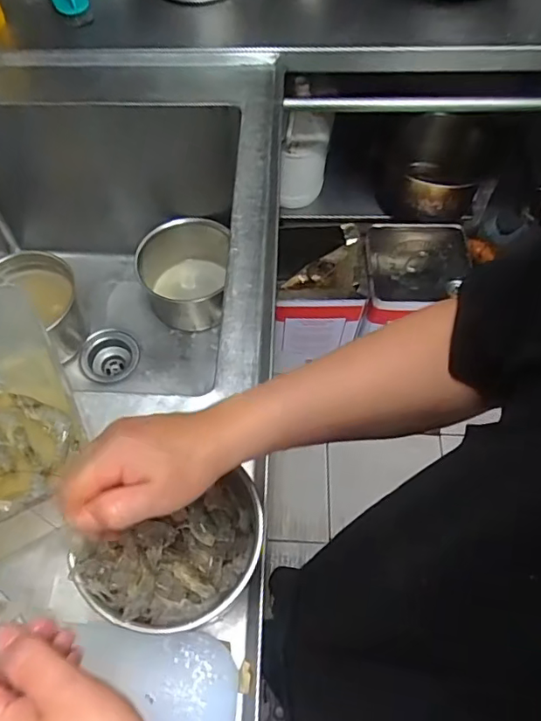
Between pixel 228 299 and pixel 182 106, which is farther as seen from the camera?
pixel 182 106

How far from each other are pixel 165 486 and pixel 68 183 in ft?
2.909

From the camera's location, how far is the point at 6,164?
96.4cm

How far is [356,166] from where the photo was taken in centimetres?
149.2

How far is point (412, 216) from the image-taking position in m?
1.362

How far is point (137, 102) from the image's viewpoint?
846 mm

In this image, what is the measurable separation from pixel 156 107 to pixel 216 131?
0.359 ft

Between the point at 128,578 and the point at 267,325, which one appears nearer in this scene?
the point at 128,578

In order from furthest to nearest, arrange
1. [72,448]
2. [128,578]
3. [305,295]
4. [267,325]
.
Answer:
[305,295] > [267,325] > [72,448] > [128,578]

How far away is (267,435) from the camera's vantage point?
14.71 inches

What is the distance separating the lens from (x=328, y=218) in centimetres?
139.4

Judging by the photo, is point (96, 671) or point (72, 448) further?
point (72, 448)

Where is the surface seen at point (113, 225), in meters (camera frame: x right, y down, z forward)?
(-0.350, -0.294, 1.166)

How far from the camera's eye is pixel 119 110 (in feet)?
2.823

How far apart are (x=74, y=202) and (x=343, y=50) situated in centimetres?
57.7

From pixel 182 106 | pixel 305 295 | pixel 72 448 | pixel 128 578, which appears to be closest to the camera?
pixel 128 578

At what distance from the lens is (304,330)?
1333 mm

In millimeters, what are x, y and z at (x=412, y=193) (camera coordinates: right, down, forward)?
(330, -392, 1329)

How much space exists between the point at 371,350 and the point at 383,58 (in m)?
0.702

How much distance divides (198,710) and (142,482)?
22.5 centimetres

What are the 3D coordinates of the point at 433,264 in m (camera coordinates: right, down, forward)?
(0.377, -0.222, 1.316)

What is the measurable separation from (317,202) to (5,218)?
74.3 cm

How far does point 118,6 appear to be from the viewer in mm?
937
